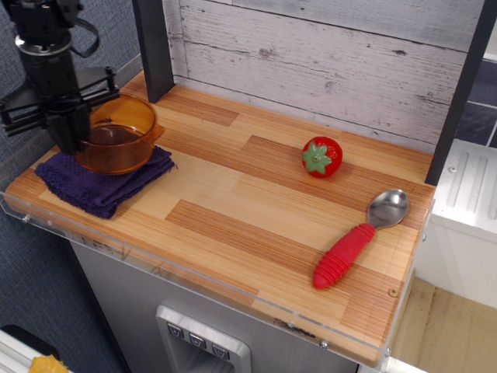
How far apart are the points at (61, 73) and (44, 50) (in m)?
0.028
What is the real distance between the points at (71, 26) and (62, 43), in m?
0.015
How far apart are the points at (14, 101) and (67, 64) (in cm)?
5.3
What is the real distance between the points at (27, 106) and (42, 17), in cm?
7.6
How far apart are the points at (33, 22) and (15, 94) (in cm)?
7.2
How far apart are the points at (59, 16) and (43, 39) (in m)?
0.020
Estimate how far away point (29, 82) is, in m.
0.393
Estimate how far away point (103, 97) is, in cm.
42.2
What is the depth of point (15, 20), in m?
0.337
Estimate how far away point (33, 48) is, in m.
0.349
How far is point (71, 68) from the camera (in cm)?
37.7
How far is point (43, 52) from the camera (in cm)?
34.7
